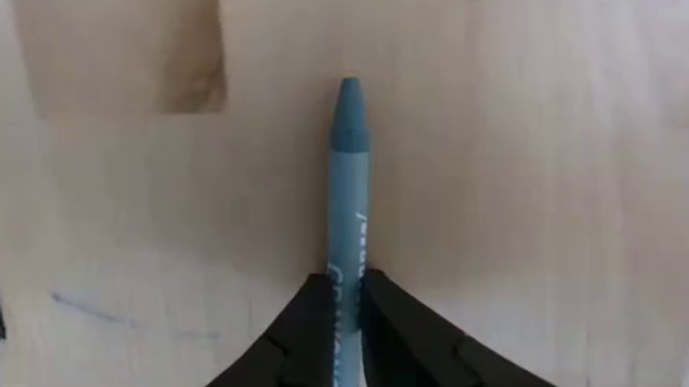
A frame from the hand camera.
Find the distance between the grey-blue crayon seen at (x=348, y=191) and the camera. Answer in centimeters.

About 8 cm.

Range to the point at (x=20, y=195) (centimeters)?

Roughly 8 cm.

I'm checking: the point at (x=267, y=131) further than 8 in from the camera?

No.

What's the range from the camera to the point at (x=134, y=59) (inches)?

It's roughly 3 in from the lens.

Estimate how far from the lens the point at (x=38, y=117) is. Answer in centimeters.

8 cm from the camera.

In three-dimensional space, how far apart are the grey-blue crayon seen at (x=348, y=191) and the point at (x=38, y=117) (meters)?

Roughly 0.05 m in a straight line.

